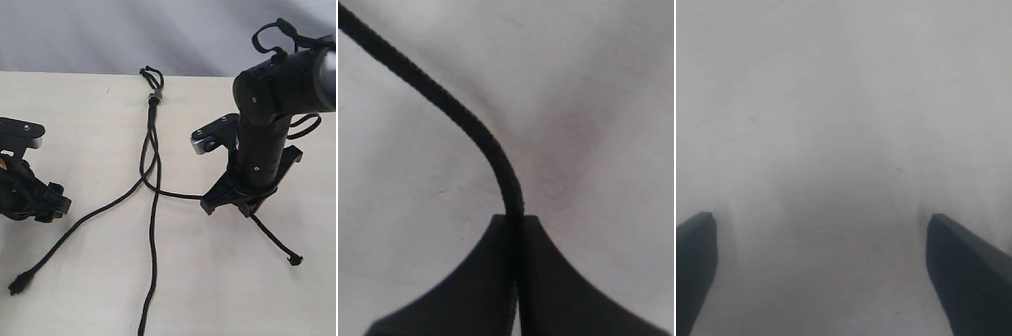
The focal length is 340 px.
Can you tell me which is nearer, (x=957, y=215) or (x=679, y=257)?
(x=679, y=257)

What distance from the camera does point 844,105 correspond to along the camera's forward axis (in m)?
0.146

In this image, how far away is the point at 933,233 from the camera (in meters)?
0.119

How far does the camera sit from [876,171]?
0.144 m

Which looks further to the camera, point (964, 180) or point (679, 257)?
point (964, 180)

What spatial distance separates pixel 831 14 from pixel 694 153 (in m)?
0.084

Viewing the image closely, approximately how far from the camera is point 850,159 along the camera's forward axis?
14.4 cm

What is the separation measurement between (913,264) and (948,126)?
5.8 centimetres

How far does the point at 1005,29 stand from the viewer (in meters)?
0.152

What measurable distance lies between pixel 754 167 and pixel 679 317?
0.064 meters

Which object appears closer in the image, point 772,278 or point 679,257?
point 679,257

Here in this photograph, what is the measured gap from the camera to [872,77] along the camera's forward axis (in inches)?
5.80

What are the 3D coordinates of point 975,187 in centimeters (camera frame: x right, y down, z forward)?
(5.3, 0.8, 14.5)

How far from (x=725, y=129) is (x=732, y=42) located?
0.127ft

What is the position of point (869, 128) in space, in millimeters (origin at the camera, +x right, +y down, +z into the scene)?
(10, -17, 145)

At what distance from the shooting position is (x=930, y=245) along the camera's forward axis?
0.403 ft

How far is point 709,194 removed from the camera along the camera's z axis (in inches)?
5.52

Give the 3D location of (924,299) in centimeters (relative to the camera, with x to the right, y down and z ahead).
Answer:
(3.2, 5.1, 14.1)

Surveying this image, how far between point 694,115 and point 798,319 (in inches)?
3.67

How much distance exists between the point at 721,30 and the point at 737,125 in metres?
0.043

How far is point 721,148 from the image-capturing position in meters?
0.142
